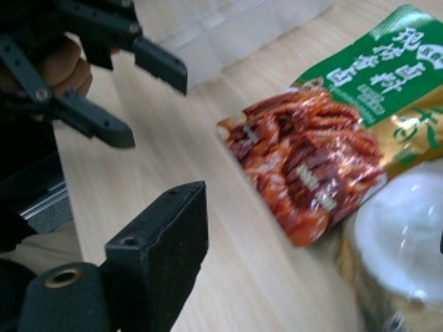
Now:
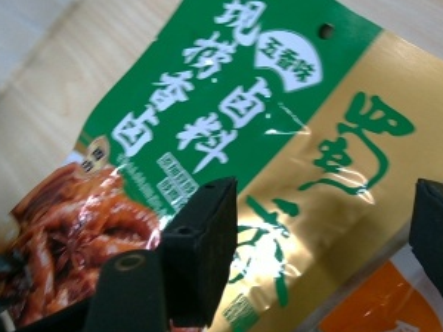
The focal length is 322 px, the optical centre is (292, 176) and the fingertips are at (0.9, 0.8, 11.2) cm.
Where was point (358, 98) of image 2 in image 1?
out of view
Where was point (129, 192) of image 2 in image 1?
[336, 99]
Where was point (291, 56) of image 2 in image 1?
[438, 55]
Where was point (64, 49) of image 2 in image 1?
[287, 45]
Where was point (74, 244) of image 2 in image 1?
[296, 120]
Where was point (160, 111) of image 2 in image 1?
[357, 69]
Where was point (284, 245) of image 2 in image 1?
[434, 126]
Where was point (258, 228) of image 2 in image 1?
[418, 118]
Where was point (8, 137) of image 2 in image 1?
[242, 80]
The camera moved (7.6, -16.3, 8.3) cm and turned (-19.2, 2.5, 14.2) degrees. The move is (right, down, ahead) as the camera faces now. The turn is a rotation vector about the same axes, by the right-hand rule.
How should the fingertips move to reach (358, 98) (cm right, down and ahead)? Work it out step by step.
In image 1: out of view, so can't triangulate
Estimated depth ≈ 13.0 cm
Right of the camera = (x − centre x) × depth ÷ focal length = (358 − 292) × 13.0 ÷ 322 = 2.7 cm
Down from the camera = (y − centre y) × depth ÷ focal length = (98 − 176) × 13.0 ÷ 322 = -3.1 cm
Offset = (right, down, depth) − fingertips = (2.7, -3.1, 13.0) − (0.9, 0.8, 11.2) = (1.8, -3.9, 1.8) cm
Between the fingers? no
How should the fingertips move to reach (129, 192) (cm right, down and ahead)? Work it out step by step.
In image 1: (336, 99)
Lens distortion: small
Without the rotation = (336, 99) rotated by (19.2, -2.5, -14.2) degrees = (289, -37)
Parallax in y = -37 − 192 = -229 px
Pixels from centre = -37 − 176 = -213 px
Depth = (focal length × move down − pixels from centre × move ahead) ÷ parallax = (322 × (-16.3) − (-213) × 8.3) ÷ (-229) = (-5248.6 − (-1767.9)) ÷ (-229) = -3480.7 ÷ (-229) = 15.2 cm
Right of the camera = (x − centre x) × depth ÷ focal length = (129 − 292) × 15.2 ÷ 322 = -7.7 cm
Down from the camera = (y − centre y) × depth ÷ focal length = (192 − 176) × 15.2 ÷ 322 = 0.8 cm
Offset = (right, down, depth) − fingertips = (-7.7, 0.8, 15.2) − (0.9, 0.8, 11.2) = (-8.6, 0.0, 4.0) cm
Between the fingers? no
